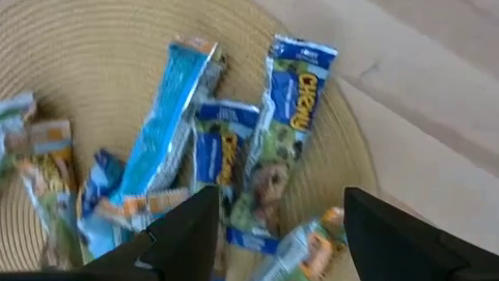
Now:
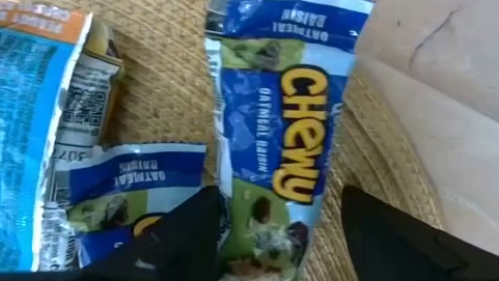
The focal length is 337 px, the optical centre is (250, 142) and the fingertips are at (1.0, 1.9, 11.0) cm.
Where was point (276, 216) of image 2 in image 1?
[289, 138]
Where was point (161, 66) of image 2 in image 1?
[241, 69]
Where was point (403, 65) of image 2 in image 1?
[354, 83]
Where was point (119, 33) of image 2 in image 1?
[226, 54]
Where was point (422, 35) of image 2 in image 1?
[363, 70]
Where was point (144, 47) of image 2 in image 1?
[236, 61]
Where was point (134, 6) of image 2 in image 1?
[234, 42]
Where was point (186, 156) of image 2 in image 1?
[249, 112]
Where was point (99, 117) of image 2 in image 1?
[212, 87]
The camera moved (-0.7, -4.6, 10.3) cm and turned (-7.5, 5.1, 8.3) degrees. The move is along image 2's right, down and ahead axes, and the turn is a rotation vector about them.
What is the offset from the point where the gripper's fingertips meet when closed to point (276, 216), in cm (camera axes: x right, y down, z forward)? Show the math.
Same point in image 1: (289, 138)
Lens distortion: small
Corrected for the turn = (289, 138) rotated by (7.5, -5.1, -8.3) degrees = (255, 90)
Disparity in y = 90 - 216 = -126 px
Pixels from centre = 90 - 142 = -52 px
Depth = (focal length * move down - pixels from centre * move ahead) / disparity = (337 * (-4.6) - (-52) * 10.3) / (-126) = (-1550.2 - (-535.6)) / (-126) = -1014.6 / (-126) = 8.1 cm
Right of the camera = (x - centre x) * depth / focal length = (276 - 250) * 8.1 / 337 = 0.6 cm
Down from the camera = (y - centre y) * depth / focal length = (216 - 142) * 8.1 / 337 = 1.8 cm
Offset = (right, down, depth) - fingertips = (0.6, 1.8, 8.1) - (1.0, 1.9, 11.0) = (-0.4, -0.1, -2.9) cm
Would the fingertips close on that exact spot? maybe
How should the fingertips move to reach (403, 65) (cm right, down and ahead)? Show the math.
Same point in image 1: (354, 83)
Lens distortion: small
Corrected for the turn = (354, 83) rotated by (7.5, -5.1, -8.3) degrees = (312, 26)
Disparity in x = 312 - 403 = -91 px
Pixels from centre = 312 - 250 = 62 px
Depth = (focal length * move right - pixels from centre * move ahead) / disparity = (337 * (-0.7) - 62 * 10.3) / (-91) = (-235.9 - 638.6) / (-91) = -874.5 / (-91) = 9.6 cm
Right of the camera = (x - centre x) * depth / focal length = (403 - 250) * 9.6 / 337 = 4.4 cm
Down from the camera = (y - centre y) * depth / focal length = (65 - 142) * 9.6 / 337 = -2.2 cm
Offset = (right, down, depth) - fingertips = (4.4, -2.2, 9.6) - (1.0, 1.9, 11.0) = (3.4, -4.1, -1.4) cm
Would the fingertips close on that exact spot? no
